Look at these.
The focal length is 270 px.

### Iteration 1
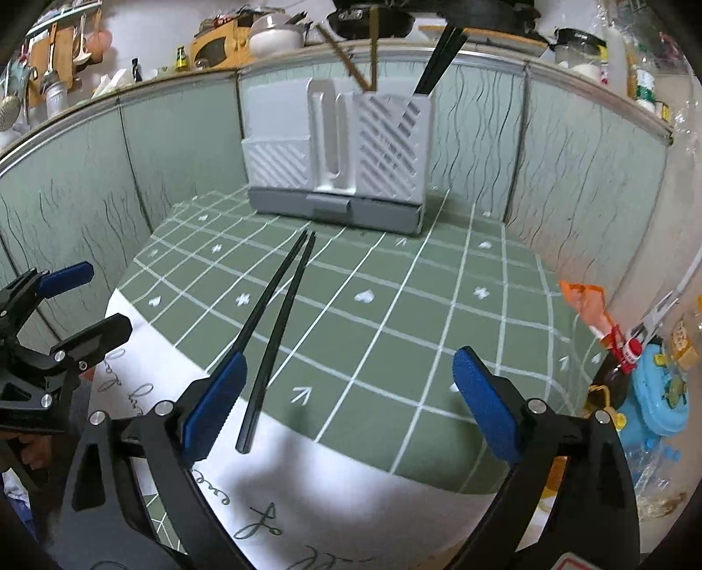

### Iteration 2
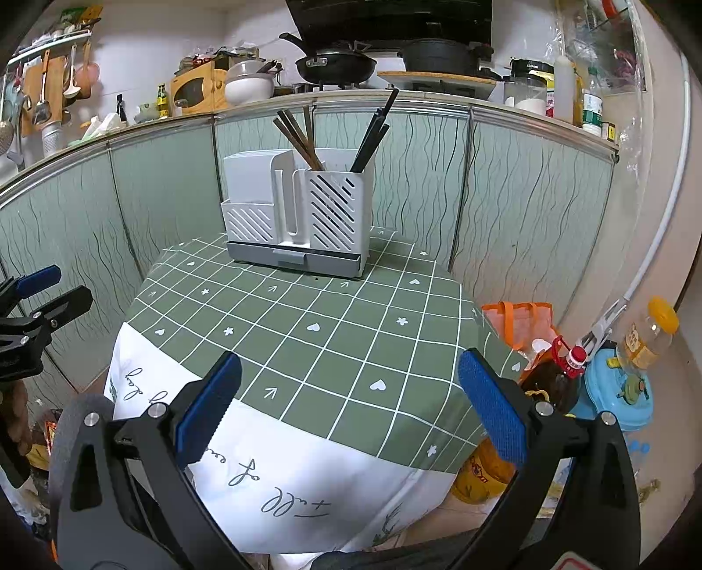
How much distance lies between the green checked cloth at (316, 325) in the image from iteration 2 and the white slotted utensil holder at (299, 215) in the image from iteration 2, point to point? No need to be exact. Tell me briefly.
My estimate is 17 cm.
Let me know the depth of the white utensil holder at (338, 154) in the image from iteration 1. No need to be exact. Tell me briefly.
It's about 28 cm away.
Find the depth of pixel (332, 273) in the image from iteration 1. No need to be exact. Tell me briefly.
About 26 cm.
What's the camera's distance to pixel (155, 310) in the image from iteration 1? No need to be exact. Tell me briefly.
Its depth is about 22 cm.
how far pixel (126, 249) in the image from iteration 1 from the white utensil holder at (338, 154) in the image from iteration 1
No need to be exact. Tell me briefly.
71 cm
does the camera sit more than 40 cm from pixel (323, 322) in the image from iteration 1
no
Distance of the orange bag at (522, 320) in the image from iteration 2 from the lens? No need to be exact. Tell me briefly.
That's 61 cm.
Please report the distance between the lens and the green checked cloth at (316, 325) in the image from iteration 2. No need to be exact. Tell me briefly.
The depth is 33 cm.
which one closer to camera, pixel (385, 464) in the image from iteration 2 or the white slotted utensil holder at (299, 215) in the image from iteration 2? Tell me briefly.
Pretty sure it's pixel (385, 464) in the image from iteration 2.
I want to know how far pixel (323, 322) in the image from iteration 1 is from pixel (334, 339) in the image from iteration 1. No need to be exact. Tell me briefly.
I'd say 2 cm.
